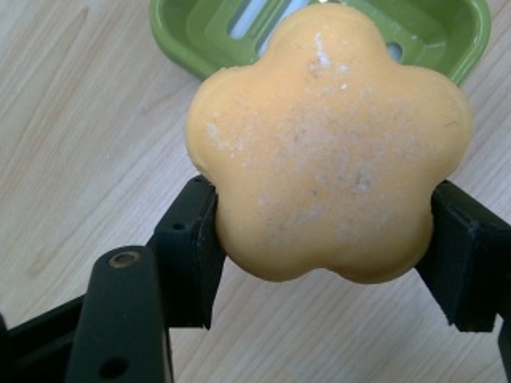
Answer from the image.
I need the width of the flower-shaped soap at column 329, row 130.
Approximately 7cm

